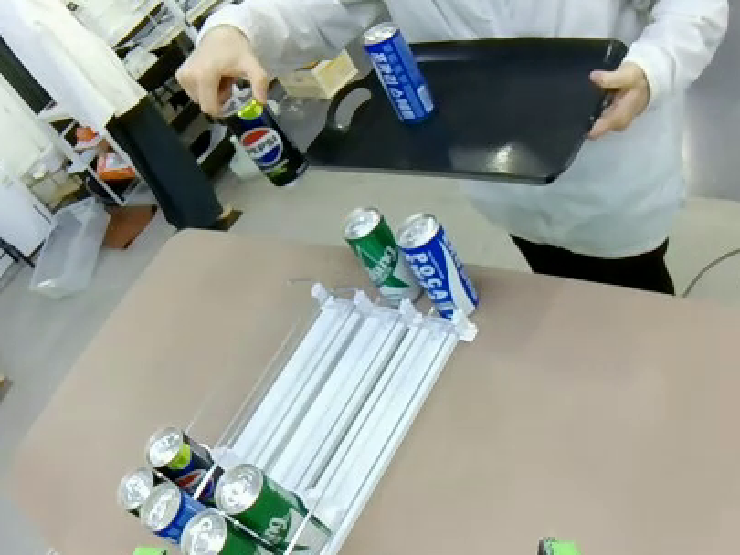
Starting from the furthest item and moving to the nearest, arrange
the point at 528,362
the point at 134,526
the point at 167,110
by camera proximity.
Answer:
the point at 167,110 → the point at 134,526 → the point at 528,362

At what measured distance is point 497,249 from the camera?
210.0 cm

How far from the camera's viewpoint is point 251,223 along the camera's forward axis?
2.915 m

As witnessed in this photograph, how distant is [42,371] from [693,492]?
3.088m

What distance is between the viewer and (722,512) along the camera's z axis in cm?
48.8

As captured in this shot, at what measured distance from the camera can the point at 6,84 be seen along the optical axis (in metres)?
3.863

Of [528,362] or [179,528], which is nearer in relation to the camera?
[179,528]

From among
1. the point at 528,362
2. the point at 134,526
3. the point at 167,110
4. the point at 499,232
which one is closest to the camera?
the point at 528,362

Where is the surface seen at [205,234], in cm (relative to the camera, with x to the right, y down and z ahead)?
(-30.0, -8.2, 119.0)

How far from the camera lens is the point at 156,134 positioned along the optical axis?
2.546m

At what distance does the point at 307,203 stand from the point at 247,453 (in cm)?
209.9

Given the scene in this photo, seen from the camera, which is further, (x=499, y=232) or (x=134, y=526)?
(x=499, y=232)

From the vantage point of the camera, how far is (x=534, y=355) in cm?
68.9

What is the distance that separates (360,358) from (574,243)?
0.376 metres

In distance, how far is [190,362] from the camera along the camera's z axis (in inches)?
37.52

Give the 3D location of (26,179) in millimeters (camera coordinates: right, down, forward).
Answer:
(-2089, -637, 3666)

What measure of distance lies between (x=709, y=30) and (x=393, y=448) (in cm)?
56.0

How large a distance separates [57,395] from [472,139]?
2.829 feet

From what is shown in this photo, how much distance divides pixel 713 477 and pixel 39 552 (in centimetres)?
240.8

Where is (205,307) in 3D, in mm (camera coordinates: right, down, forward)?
(-260, 45, 1027)

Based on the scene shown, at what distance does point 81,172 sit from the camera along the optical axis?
337.7cm

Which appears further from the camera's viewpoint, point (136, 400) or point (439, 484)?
point (136, 400)

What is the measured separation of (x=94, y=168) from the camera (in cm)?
336.9
